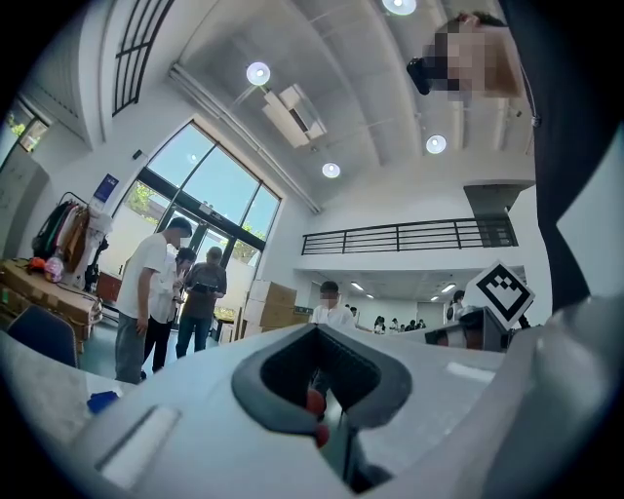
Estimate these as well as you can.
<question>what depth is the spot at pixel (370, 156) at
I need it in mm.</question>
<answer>Approx. 3898 millimetres</answer>
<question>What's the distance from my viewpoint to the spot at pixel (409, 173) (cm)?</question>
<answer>Approx. 374.4 centimetres</answer>
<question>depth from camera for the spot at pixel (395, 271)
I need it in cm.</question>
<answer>Approx. 315.2 centimetres</answer>
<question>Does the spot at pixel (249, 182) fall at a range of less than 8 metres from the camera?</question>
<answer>Yep</answer>
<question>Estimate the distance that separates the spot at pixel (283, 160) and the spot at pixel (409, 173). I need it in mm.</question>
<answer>Approx. 3812 millimetres</answer>
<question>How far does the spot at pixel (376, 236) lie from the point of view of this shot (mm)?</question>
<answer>Approx. 3695 millimetres</answer>
